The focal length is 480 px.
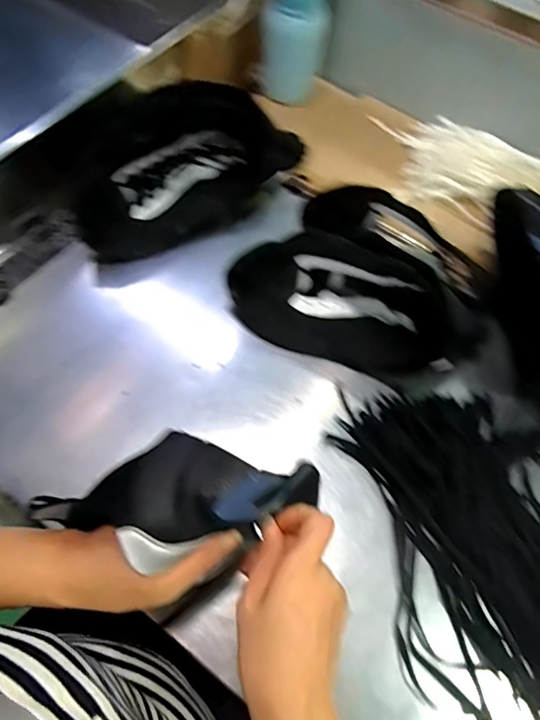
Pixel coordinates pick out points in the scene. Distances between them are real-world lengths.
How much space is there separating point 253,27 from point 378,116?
224 mm

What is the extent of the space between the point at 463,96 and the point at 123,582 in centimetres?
78.9

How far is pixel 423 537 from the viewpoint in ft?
1.452

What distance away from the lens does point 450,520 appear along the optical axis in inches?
17.29

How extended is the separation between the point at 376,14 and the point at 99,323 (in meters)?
0.575

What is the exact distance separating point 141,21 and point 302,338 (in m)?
1.161

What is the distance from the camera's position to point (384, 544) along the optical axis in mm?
449

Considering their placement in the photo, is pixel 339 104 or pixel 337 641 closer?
pixel 337 641

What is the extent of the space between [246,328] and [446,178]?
0.341 meters

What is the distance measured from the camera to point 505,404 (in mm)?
513

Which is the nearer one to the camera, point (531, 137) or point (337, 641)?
point (337, 641)

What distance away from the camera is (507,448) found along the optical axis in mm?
492

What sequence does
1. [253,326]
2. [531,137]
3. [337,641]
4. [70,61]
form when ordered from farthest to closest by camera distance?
[70,61]
[531,137]
[253,326]
[337,641]

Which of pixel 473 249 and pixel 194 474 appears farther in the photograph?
pixel 473 249

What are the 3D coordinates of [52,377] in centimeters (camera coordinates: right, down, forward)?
(-23.0, 1.9, 50.6)

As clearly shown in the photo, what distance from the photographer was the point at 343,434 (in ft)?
1.632

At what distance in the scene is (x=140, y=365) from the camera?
51.7 centimetres

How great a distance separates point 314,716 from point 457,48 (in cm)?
81.3

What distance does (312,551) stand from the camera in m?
0.308

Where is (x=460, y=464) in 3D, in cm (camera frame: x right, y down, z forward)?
(18.0, 9.9, 45.2)

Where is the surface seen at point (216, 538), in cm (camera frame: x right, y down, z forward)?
(-3.8, 12.5, 33.6)

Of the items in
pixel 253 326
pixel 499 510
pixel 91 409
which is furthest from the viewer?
pixel 253 326

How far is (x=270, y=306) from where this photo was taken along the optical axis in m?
0.549
